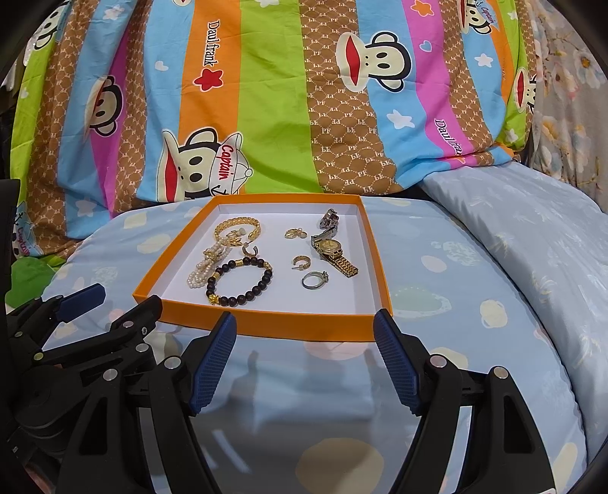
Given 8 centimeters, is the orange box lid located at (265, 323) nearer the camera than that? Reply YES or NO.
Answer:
NO.
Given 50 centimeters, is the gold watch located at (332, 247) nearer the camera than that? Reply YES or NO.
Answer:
YES.
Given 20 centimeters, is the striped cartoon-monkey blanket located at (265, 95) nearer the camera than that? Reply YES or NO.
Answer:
NO.
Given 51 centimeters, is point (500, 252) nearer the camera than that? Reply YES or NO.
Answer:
YES.
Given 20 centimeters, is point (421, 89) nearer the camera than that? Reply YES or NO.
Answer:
NO.
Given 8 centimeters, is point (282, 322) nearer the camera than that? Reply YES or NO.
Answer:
NO.
